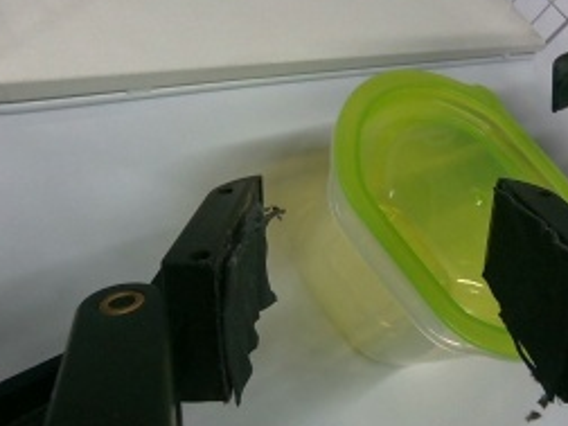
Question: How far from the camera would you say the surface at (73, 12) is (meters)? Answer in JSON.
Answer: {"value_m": 0.184}

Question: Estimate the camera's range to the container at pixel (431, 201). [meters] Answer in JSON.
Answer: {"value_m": 0.160}

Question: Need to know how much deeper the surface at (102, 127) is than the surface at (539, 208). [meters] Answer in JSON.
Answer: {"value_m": 0.097}

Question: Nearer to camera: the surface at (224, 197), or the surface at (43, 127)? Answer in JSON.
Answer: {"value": "surface at (224, 197)"}

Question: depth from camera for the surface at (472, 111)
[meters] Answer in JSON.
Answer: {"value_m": 0.176}

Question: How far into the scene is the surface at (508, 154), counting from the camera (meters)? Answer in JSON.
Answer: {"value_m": 0.175}

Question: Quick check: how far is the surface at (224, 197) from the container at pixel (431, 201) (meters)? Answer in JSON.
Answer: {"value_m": 0.089}

